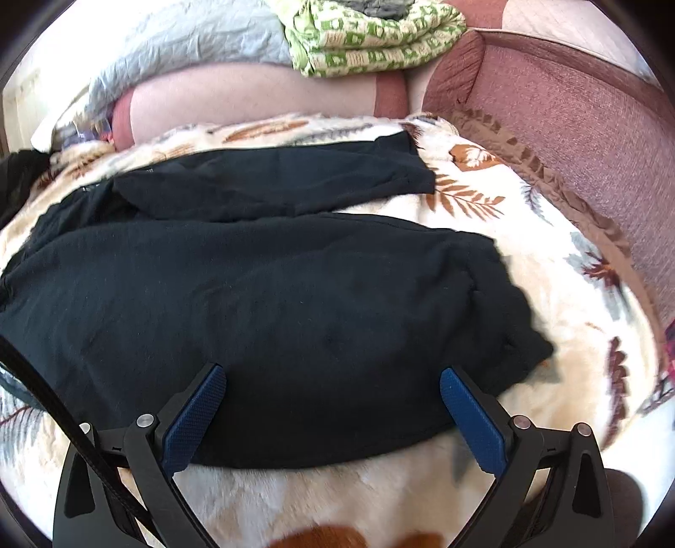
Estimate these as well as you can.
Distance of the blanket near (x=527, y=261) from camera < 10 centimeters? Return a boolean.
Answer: False
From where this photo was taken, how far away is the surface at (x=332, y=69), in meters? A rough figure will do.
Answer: Its depth is about 0.40 meters.
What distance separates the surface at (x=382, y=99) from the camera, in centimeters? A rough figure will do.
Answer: Looks like 51 centimeters.
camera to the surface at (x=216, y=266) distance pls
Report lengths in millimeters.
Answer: Estimated at 153 millimeters.
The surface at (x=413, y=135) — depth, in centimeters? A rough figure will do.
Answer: Estimated at 40 centimeters.
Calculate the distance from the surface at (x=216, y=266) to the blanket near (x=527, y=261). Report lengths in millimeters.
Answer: About 246 millimeters.
